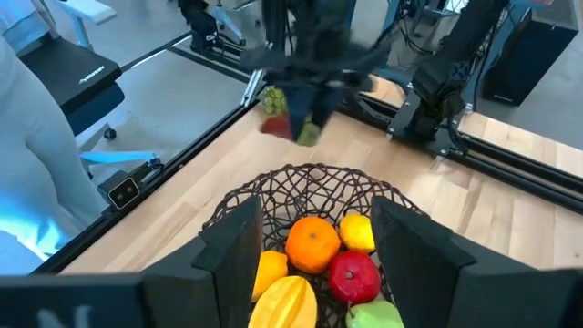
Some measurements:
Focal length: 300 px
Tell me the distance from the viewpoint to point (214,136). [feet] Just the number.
2.0
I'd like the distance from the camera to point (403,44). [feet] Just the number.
7.8
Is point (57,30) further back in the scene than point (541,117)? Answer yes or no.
No.
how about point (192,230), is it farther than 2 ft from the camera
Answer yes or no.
No.
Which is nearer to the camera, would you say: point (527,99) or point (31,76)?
point (31,76)
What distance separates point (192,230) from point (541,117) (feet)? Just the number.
8.0
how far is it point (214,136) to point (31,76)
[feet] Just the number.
1.3
